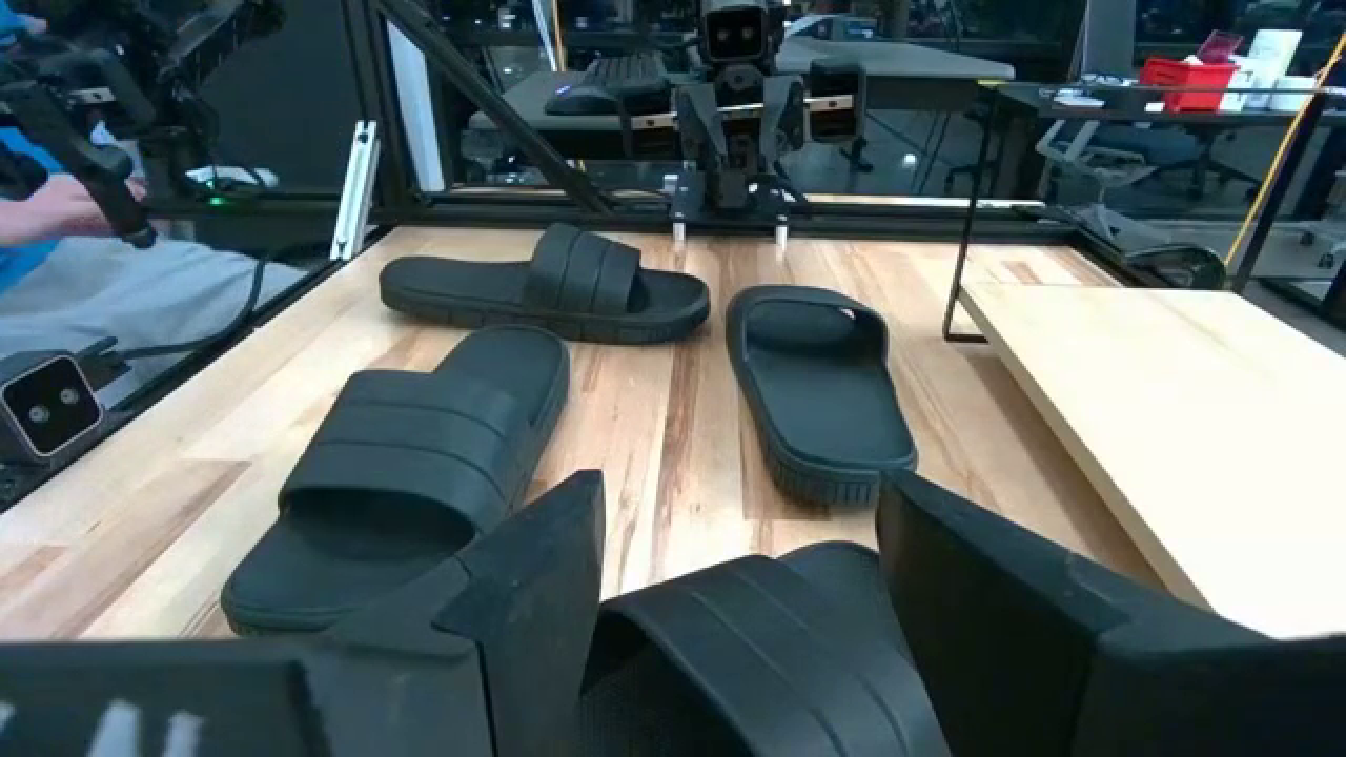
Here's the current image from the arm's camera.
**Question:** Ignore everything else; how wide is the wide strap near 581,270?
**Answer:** 7.3 cm

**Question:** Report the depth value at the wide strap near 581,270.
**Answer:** 49.3 cm

